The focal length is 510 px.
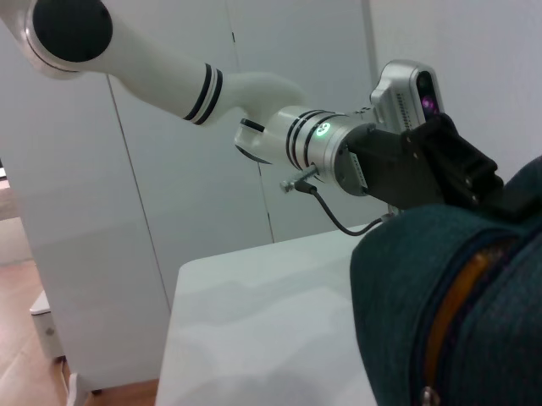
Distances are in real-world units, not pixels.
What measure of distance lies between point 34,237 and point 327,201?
910mm

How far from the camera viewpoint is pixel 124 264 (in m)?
1.633

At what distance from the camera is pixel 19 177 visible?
5.030 ft

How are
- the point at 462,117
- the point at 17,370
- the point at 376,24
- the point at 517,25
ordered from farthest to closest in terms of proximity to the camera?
the point at 17,370, the point at 376,24, the point at 462,117, the point at 517,25

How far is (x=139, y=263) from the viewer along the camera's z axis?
1634 mm

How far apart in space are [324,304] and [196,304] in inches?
6.24

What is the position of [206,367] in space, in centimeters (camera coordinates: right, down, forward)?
(-6.7, 15.4, 48.8)

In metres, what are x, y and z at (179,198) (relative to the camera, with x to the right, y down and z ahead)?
(-0.297, -0.022, 1.577)

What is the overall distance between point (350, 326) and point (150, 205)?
1.156 meters

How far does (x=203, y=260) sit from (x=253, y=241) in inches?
33.56

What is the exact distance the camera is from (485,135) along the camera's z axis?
0.943 meters

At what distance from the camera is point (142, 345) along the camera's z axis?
1722 millimetres

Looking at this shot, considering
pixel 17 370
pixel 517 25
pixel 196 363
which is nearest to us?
pixel 196 363

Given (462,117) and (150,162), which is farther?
(150,162)

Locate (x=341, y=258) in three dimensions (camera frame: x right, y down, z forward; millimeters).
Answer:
(90, 73, 705)

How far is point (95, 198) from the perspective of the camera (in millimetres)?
1566

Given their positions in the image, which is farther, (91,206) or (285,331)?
(91,206)

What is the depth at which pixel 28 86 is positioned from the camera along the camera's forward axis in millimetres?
1460

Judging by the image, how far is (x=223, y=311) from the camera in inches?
23.48

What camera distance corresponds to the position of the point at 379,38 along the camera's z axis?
1.366 m

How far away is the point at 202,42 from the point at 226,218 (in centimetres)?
52.5

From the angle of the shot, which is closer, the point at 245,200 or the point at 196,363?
the point at 196,363

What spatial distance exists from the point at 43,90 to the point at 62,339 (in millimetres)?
807
